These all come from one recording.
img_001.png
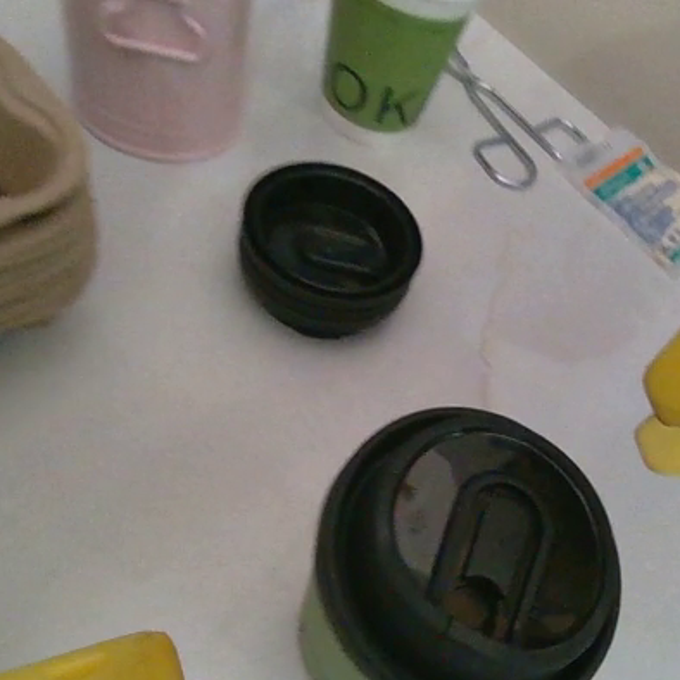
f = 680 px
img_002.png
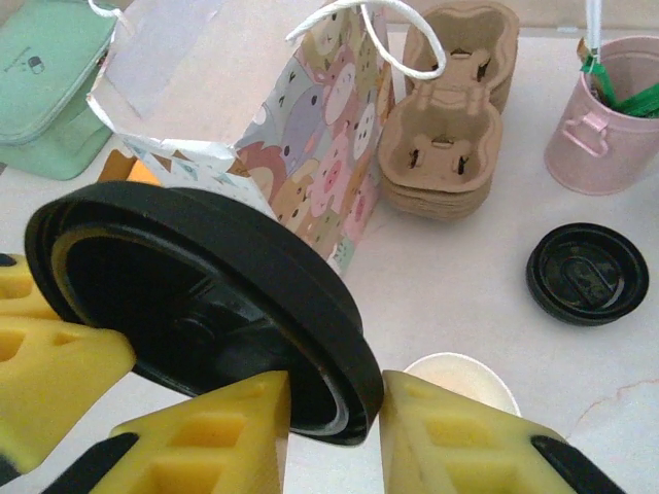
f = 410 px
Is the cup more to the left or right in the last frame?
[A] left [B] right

B

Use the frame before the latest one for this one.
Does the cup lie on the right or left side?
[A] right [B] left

B

